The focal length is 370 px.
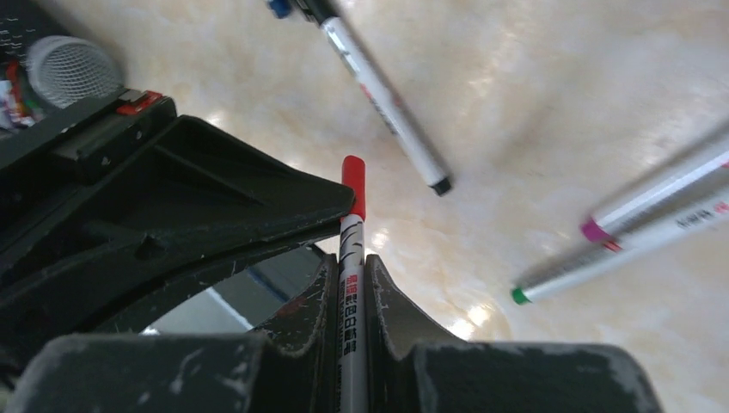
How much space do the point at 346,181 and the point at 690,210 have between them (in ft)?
0.45

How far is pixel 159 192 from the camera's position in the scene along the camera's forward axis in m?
0.14

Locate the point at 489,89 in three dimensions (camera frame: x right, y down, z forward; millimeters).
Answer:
(55, -52, 162)

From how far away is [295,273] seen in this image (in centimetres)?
27.4

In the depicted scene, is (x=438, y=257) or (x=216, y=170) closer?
(x=216, y=170)

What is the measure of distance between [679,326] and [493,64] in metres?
0.14

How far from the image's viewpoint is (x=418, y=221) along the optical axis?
206mm

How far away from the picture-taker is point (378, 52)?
0.18 meters

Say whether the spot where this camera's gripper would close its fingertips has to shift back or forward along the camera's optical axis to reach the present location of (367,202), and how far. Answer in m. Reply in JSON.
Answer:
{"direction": "forward", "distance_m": 0.070}

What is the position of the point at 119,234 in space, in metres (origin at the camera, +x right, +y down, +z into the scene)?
(-0.074, 0.008, 0.111)

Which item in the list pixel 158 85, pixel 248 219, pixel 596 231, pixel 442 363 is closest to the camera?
pixel 442 363

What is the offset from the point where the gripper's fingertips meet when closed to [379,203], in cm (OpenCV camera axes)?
(1.3, -2.4, 6.5)

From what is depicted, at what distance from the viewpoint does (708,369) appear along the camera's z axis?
16.4cm

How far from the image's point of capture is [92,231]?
0.364 ft

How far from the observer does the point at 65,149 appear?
11.7 cm

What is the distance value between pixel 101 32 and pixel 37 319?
0.871 ft

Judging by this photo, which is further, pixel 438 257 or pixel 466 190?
pixel 438 257

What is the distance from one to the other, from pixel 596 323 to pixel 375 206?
127 millimetres

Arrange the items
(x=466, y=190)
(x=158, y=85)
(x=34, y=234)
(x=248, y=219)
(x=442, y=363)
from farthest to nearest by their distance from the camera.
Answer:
(x=158, y=85) → (x=466, y=190) → (x=248, y=219) → (x=34, y=234) → (x=442, y=363)

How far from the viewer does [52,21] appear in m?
0.29

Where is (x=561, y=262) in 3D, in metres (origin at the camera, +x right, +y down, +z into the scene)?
(0.094, 0.026, 0.176)

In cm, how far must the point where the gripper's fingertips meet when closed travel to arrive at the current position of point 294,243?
2.6

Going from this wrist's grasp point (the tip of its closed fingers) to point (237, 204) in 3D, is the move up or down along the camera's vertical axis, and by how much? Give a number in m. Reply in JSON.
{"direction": "up", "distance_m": 0.022}

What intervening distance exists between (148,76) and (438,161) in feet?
0.73

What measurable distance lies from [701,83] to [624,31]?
0.03 m

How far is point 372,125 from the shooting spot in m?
0.20

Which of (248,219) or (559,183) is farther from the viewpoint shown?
(559,183)
